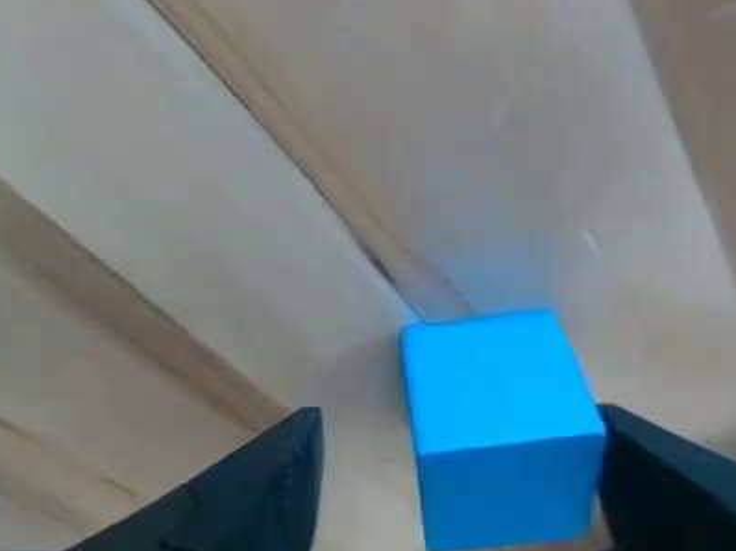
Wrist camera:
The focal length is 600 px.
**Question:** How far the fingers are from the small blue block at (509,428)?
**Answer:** approx. 18 millimetres

